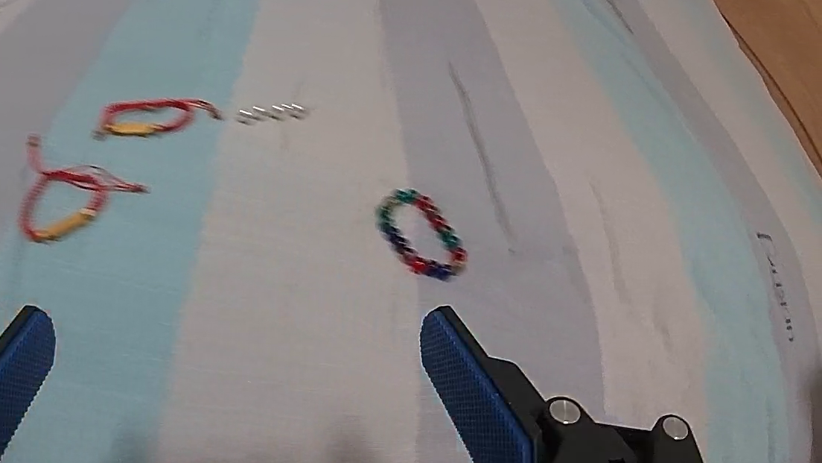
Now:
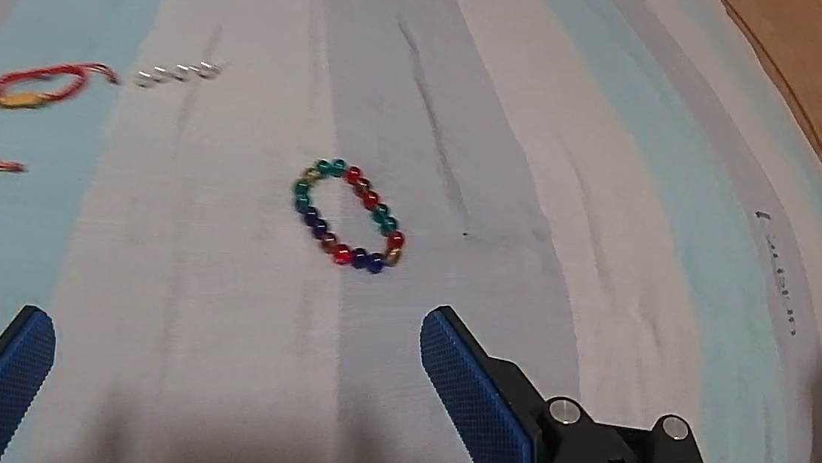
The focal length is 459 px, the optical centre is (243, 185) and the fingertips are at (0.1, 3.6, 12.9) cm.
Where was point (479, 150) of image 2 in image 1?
[520, 183]
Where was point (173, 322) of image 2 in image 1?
[288, 321]
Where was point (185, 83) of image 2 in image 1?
[280, 121]
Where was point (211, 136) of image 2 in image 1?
[308, 167]
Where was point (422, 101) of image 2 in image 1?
[474, 141]
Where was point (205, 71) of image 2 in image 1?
[297, 112]
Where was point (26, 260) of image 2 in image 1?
[154, 271]
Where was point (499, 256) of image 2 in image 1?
[536, 268]
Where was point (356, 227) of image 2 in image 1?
[428, 244]
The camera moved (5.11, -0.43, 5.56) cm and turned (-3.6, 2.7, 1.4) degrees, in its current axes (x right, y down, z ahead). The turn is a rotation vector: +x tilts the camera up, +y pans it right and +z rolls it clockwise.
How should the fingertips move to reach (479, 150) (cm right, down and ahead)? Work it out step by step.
Match in image 1: (520, 183)
Lens distortion: too large to triangulate
Depth by eye ~ 28.5 cm
Right of the camera ~ 16.2 cm
Down from the camera ~ -2.4 cm
Offset = (right, down, depth) - fingertips = (16.2, -2.4, 28.5) - (0.1, 3.6, 12.9) = (16.1, -6.0, 15.6) cm
Is that point where the fingertips would close? no
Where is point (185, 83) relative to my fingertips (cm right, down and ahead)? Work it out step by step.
Match in image 1: (280, 121)
Lens distortion: small
Without the rotation = (280, 121) rotated by (3.6, -2.7, -1.4) degrees = (257, 91)
Disparity in x = 257 - 185 = 72 px
Pixels from centre = 257 - 243 = 14 px
Depth = (focal length * move right - pixels from centre * move ahead) / disparity = (459 * 5.11 - 14 * 5.56) / 72 = (2345.49 - 77.84) / 72 = 2267.65 / 72 = 31.5 cm
Right of the camera ~ -4.1 cm
Down from the camera ~ -7.2 cm
Offset = (right, down, depth) - fingertips = (-4.1, -7.2, 31.5) - (0.1, 3.6, 12.9) = (-4.2, -10.8, 18.6) cm
Is that point where the fingertips would close? no
